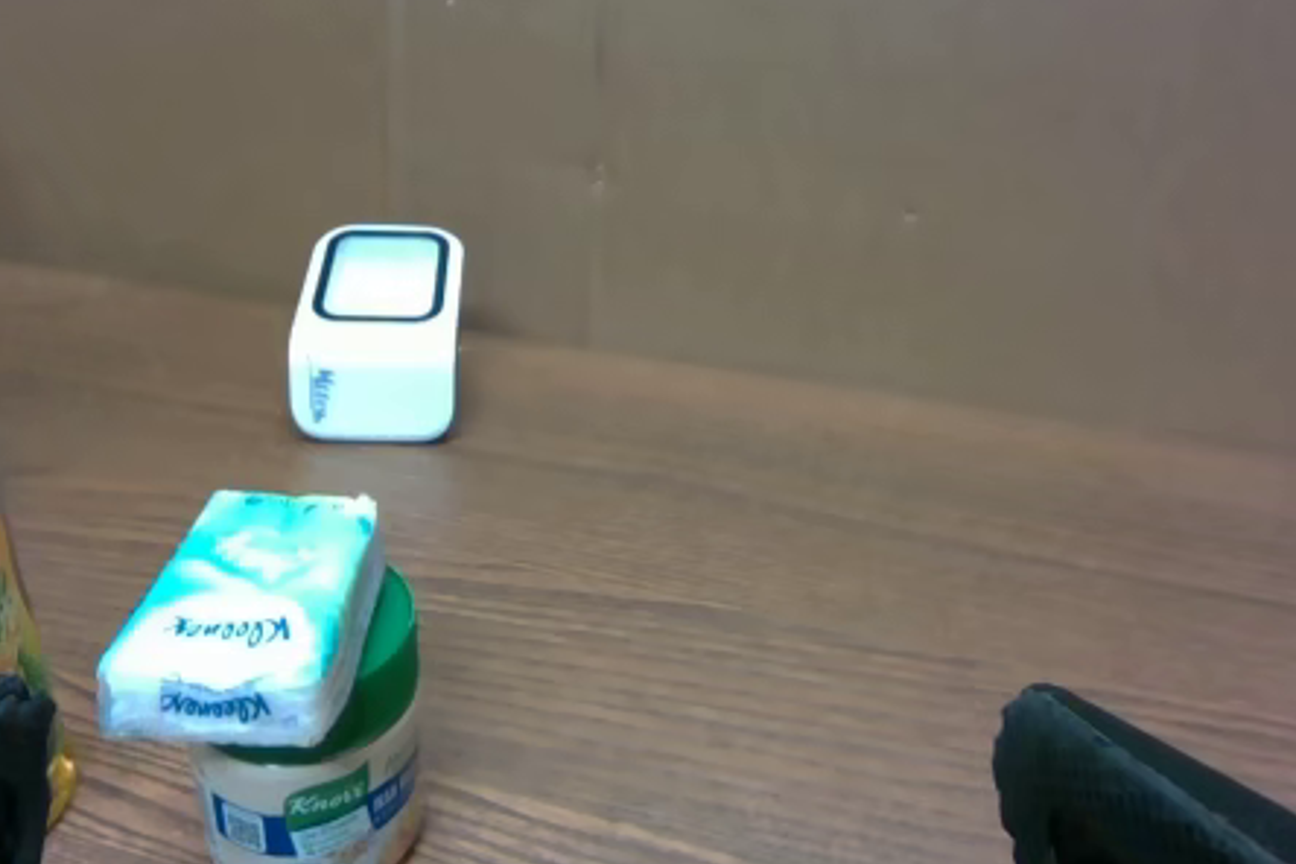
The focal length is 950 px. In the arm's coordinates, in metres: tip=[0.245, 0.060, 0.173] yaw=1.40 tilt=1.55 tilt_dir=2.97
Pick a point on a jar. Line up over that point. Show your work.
Jar: at (310, 807)
Spot straight below the gripper: below the image
Gap right in the image ≈ -0.058 m
Gap up in the image ≈ 0.105 m
Image right, in the arm's axes = (cos(yaw), sin(yaw)) = (cos(1.40), sin(1.40)) = (0.170, 0.985)
Image up, in the arm's axes = (-sin(yaw), cos(yaw)) = (-0.985, 0.170)
Move = gap right × image right + gap up × image up = -0.058 × (0.170, 0.985) + 0.105 × (-0.985, 0.170) = (-0.113, -0.039) m
Goal = tip + move = (0.245, 0.060) + (-0.113, -0.039) = (0.132, 0.021) m
Length of the move = √((-0.113)² + (-0.039)²) = 0.120 m
Lined up already (within 0.02 m)? 0.120 ≥ 0.02, so no
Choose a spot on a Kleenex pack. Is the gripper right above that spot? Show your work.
Kleenex pack: at (234, 658)
Spot straight below the gripper: below the image
Gap right in the image ≈ -0.068 m
Gap up in the image ≈ 0.092 m
Image right, in the arm's axes = (cos(yaw), sin(yaw)) = (cos(1.40), sin(1.40)) = (0.170, 0.985)
Image up, in the arm's axes = (-sin(yaw), cos(yaw)) = (-0.985, 0.170)
Move = gap right × image right + gap up × image up = -0.068 × (0.170, 0.985) + 0.092 × (-0.985, 0.170) = (-0.102, -0.051) m
Goal = tip + move = (0.245, 0.060) + (-0.102, -0.051) = (0.143, 0.009) m
Length of the move = √((-0.102)² + (-0.051)²) = 0.114 m
Lined up (within 0.02 m)? 0.114 ≥ 0.02, so no
